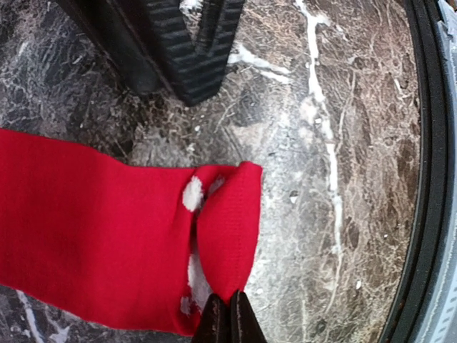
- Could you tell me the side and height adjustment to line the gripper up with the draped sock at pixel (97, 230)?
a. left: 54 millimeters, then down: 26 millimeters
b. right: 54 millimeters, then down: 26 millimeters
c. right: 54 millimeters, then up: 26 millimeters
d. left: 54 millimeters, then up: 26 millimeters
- d
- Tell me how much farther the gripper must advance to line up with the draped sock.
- 11 millimeters.
